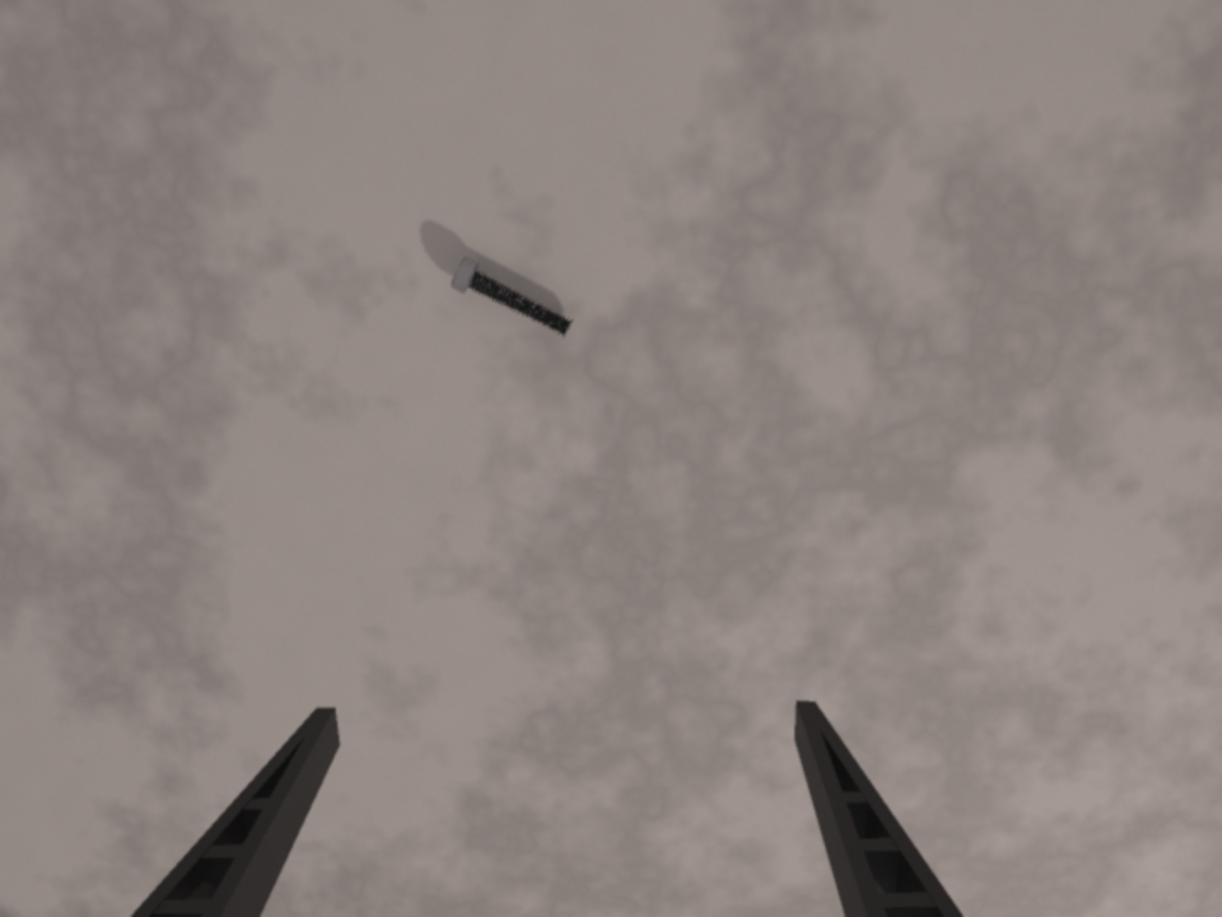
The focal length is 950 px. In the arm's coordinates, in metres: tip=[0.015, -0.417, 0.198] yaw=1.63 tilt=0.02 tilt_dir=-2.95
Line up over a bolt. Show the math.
Bolt: at (506, 296)
Where the gripper would land: (594, 457)
Offset right in the picture ~ -0.022 m
Offset up in the picture ~ 0.047 m
Picture right, in the arm's axes = (cos(yaw), sin(yaw)) = (cos(1.63), sin(1.63)) = (-0.059, 0.998)
Picture up, in the arm's axes = (-sin(yaw), cos(yaw)) = (-0.998, -0.059)
Move = offset right * picture right + offset up * picture up = -0.022 * (-0.059, 0.998) + 0.047 * (-0.998, -0.059) = (-0.046, -0.025) m
Target = tip + move = (0.015, -0.417) + (-0.046, -0.025) = (-0.031, -0.442) m
Length of the move = sqrt((-0.046)**2 + (-0.025)**2) = 0.052 m
Already lined up (within 0.02 m)? 0.052 >= 0.02, so no
